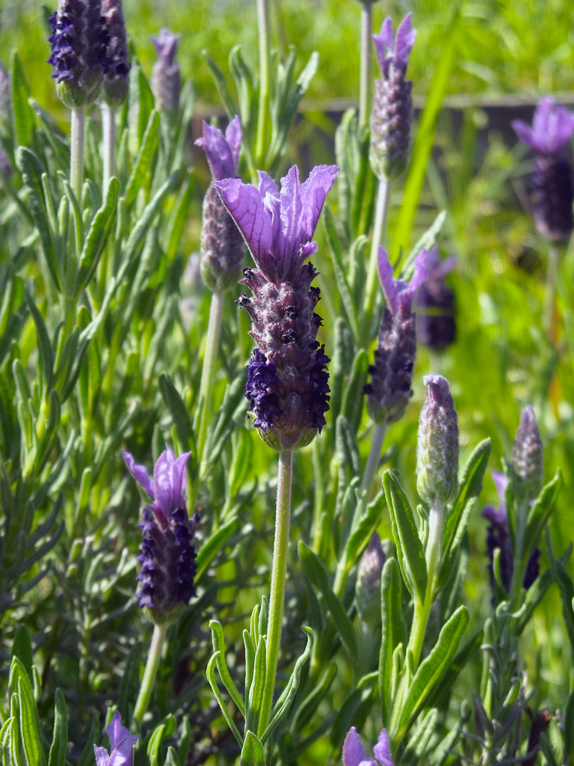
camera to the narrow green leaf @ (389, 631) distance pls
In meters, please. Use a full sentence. The narrow green leaf @ (389, 631) has a depth from the camera of 0.255 meters.
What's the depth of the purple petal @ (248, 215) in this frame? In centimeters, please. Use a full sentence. The range from the camera to the purple petal @ (248, 215) is 21.0 centimeters.
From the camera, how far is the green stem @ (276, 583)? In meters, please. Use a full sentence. Looking through the camera, the green stem @ (276, 583) is about 0.224 meters away.
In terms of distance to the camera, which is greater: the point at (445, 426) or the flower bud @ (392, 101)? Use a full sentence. Measured from the camera, the farther of the point at (445, 426) and the flower bud @ (392, 101) is the flower bud @ (392, 101).
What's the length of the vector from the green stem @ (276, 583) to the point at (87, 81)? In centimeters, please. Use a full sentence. The straight-line distance between the green stem @ (276, 583) and the point at (87, 81) is 11.9 centimeters.
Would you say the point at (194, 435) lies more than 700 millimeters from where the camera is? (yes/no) No
